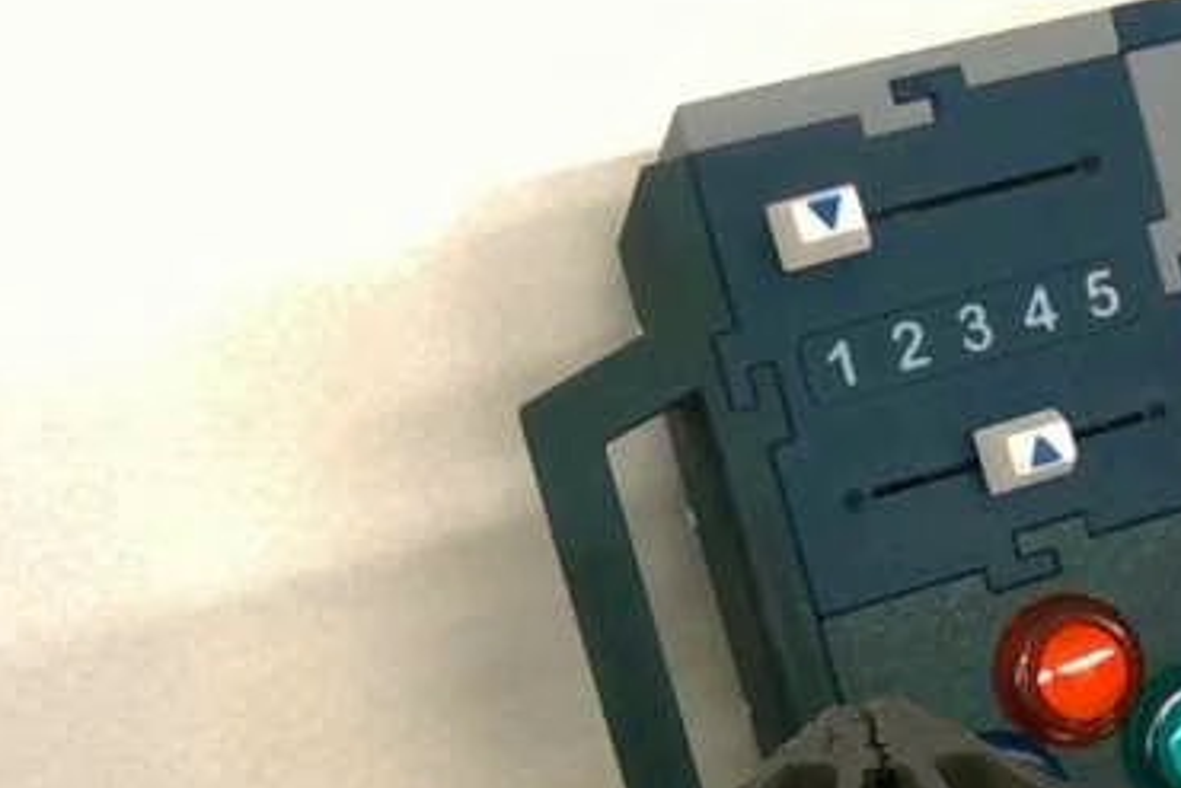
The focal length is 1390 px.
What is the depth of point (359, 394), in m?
0.352
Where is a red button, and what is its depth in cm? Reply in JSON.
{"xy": [1067, 649], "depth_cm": 29.1}
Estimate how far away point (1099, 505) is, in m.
0.298
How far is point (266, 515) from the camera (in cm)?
34.8
